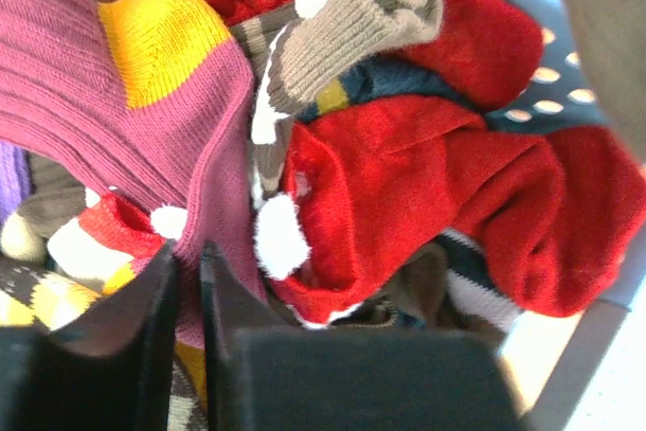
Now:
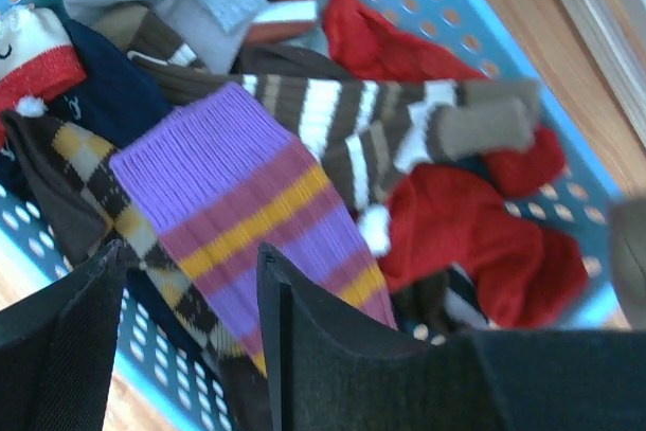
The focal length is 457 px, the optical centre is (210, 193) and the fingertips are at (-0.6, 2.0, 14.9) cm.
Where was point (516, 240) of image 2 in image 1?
[516, 168]
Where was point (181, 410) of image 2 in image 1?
out of view
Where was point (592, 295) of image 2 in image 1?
out of view
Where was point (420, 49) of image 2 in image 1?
out of view
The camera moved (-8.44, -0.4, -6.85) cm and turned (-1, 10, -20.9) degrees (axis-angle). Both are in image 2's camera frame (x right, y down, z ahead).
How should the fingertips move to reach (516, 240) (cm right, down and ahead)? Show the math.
Match in image 1: (516, 168)
Lens distortion: small
Corrected for the turn = (516, 168) rotated by (1, -10, 20.9) degrees = (404, 250)
Parallax in x = 404 − 516 = -112 px
Pixels from centre = 404 − 210 = 194 px
Depth = (focal length × move right − pixels from centre × move ahead) ÷ parallax = (457 × (-8.44) − 194 × (-6.85)) ÷ (-112) = (-3857.08 − (-1328.9)) ÷ (-112) = -2528.18 ÷ (-112) = 22.6 cm
Right of the camera ≈ 15.3 cm
Down from the camera ≈ 2.4 cm
From the fingertips = (right, down, depth) − fingertips = (15.3, 2.4, 22.6) − (-0.6, 2.0, 14.9) = (15.9, 0.4, 7.7) cm
If I closed now, would that point be between the fingertips? no
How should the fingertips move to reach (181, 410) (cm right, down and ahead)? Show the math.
Match in image 1: out of view, so can't triangulate
Estimated depth ≈ 18.5 cm
Right of the camera = (x − centre x) × depth ÷ focal length = (181 − 210) × 18.5 ÷ 457 = -1.2 cm
Down from the camera = (y − centre y) × depth ÷ focal length = (410 − 193) × 18.5 ÷ 457 = 8.8 cm
From the fingertips = (right, down, depth) − fingertips = (-1.2, 8.8, 18.5) − (-0.6, 2.0, 14.9) = (-0.6, 6.8, 3.6) cm
If I closed now, would that point be between the fingertips? no
